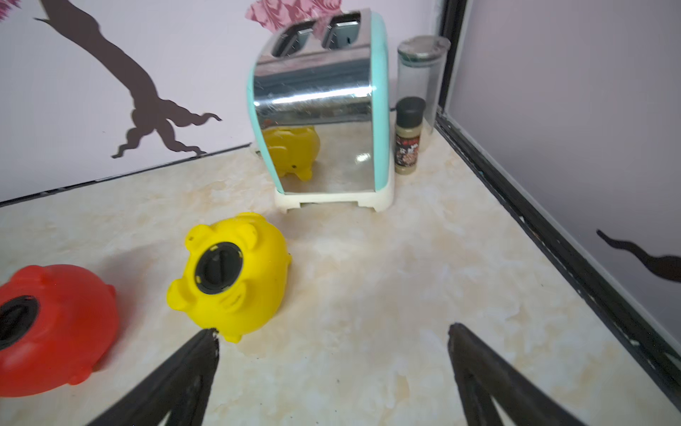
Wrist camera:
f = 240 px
[INFO] wrist-cam gripper alignment to the spice bottle at x=410, y=107: right: 10.8 cm, up: 5.2 cm
[INFO] distance from fingertips to the yellow piggy bank at x=228, y=291: 15.6 cm
[INFO] TCP to the spice bottle at x=410, y=107 along tool axis: 29.8 cm
